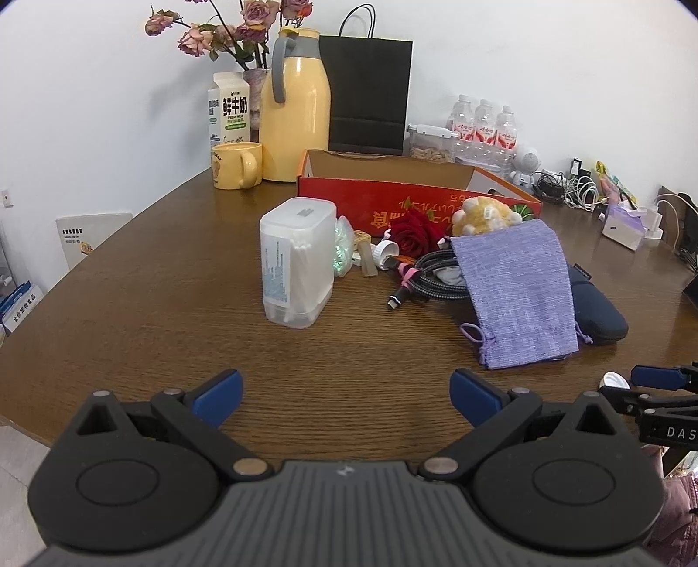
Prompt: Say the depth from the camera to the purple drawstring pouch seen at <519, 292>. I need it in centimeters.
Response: 23.9 centimeters

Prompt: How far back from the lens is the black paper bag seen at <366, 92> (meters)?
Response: 0.625 meters

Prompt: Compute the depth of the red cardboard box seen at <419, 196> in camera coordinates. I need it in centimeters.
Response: 36.4 centimeters

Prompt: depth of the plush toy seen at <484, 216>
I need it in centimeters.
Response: 29.5 centimeters

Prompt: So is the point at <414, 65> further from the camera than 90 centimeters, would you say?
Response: no

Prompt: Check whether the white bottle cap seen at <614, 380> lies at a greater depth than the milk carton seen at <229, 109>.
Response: no

